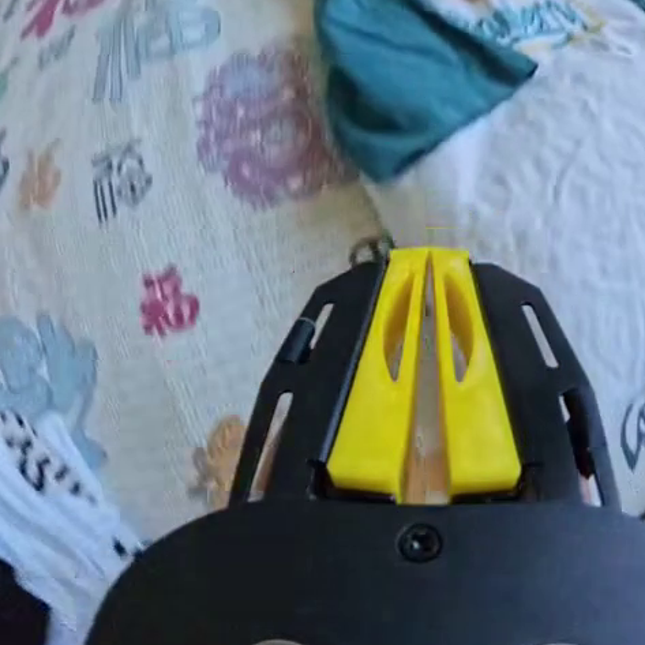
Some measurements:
> Camera distance of the spot at (487,475)?
62mm
> Camera distance of the spot at (303,107)?
270mm
> Camera distance of the spot at (514,450)?
63mm
> Camera distance of the spot at (197,407)?
258mm
> Camera distance of the spot at (612,525)?
44mm
> Camera distance of the spot at (182,401)?
259mm
> Depth of the spot at (124,258) from the viewer?
271mm
